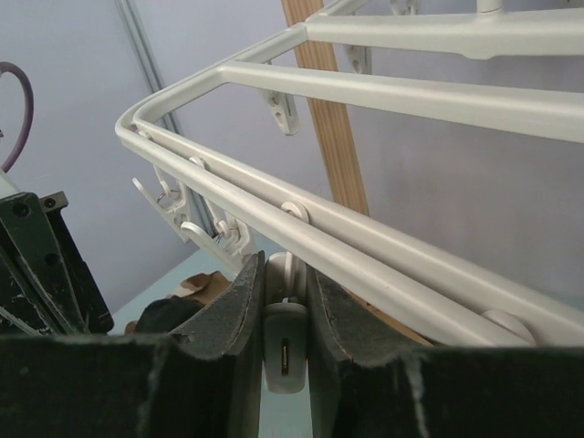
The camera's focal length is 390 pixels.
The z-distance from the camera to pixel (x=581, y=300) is 621 mm.
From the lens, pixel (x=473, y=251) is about 700 mm away.
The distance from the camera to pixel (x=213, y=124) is 937 mm.
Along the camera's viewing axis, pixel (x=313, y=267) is 120 mm out.
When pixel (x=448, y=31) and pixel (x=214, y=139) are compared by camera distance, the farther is pixel (x=214, y=139).
